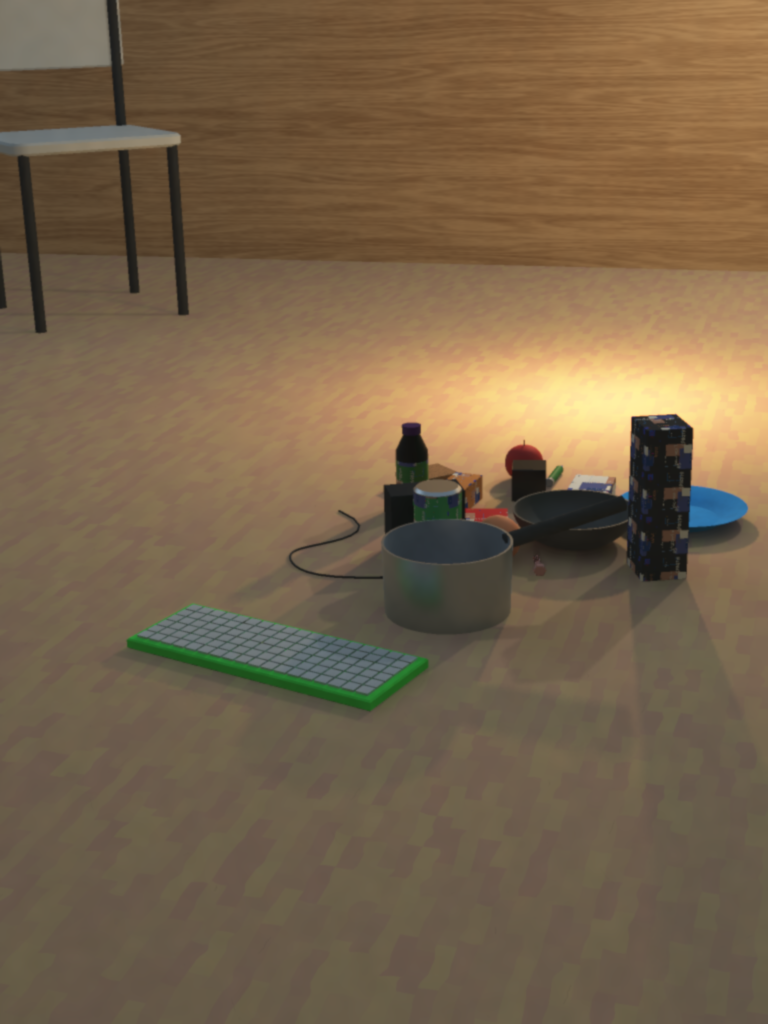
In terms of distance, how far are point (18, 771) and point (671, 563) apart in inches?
36.11

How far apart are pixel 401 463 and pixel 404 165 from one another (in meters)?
2.35

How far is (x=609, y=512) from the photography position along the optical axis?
1.92m

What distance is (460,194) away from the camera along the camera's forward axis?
4.37 m

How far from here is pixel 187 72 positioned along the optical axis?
14.723 ft

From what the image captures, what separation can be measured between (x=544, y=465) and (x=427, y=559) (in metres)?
0.42

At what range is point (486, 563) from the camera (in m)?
1.80

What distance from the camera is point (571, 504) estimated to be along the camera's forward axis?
2194mm

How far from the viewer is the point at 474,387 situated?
9.843ft

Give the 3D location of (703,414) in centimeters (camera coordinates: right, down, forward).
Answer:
(60.9, -18.6, 276.3)

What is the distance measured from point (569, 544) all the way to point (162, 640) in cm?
60.8

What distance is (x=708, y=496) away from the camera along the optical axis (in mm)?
2259

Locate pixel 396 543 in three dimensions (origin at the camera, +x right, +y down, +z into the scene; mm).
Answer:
(17, 42, 1922)

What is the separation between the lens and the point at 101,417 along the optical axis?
2846mm

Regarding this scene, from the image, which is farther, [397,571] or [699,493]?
[699,493]

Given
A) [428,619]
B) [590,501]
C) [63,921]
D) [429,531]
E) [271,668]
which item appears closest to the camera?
[63,921]

